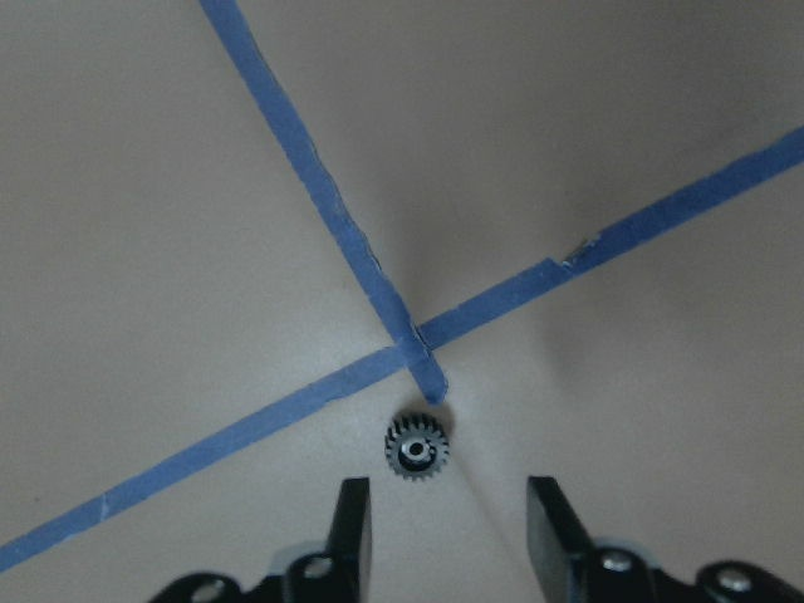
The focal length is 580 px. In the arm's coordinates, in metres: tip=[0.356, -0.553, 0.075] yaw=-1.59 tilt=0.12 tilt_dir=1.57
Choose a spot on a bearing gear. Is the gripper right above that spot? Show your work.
Bearing gear: pixel (417, 446)
Spot straight below the gripper: (456, 424)
Error right in the picture ≈ -0.015 m
Error up in the picture ≈ -0.008 m
Picture right, in the arm's axes = (cos(yaw), sin(yaw)) = (cos(-1.59), sin(-1.59)) = (-0.019, -1.000)
Picture up, in the arm's axes = (-sin(yaw), cos(yaw)) = (1.000, -0.019)
Move = error right × picture right + error up × picture up = -0.015 × (-0.019, -1.000) + (-0.008) × (1.000, -0.019) = (-0.008, 0.015) m
Goal = tip + move = (0.356, -0.553) + (-0.008, 0.015) = (0.348, -0.538) m
Distance to move = √((-0.008)² + 0.015²) = 0.017 m
Lined up (within 0.02 m)? 0.017 < 0.02, so yes
